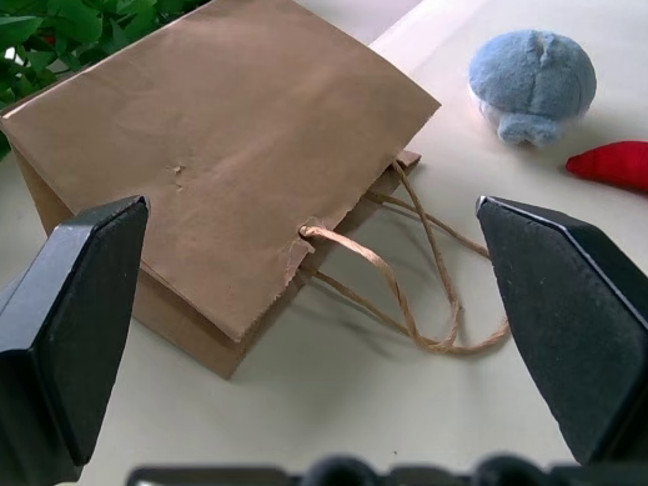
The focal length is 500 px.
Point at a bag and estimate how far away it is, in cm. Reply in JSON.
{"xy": [246, 116], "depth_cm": 26.5}
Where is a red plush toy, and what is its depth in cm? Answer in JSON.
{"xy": [634, 166], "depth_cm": 28.4}
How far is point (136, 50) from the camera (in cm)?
26.9
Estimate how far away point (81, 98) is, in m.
0.242
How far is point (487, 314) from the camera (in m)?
0.254
